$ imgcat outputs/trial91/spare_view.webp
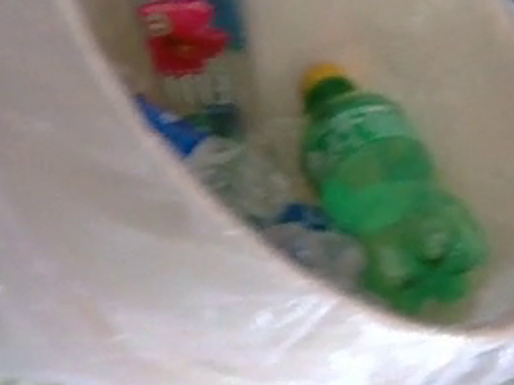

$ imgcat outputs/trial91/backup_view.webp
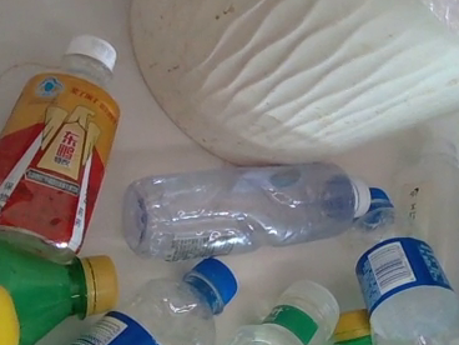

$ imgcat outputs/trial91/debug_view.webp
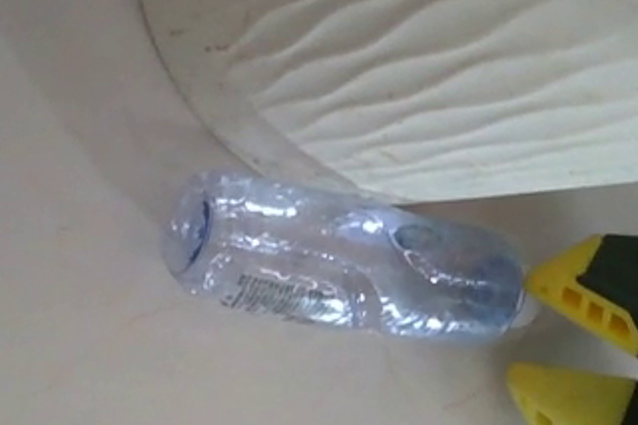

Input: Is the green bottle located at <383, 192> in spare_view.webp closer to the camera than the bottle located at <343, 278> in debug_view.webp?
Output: no
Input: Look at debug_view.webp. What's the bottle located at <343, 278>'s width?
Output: around 52 mm
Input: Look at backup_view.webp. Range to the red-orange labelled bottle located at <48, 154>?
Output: around 249 mm
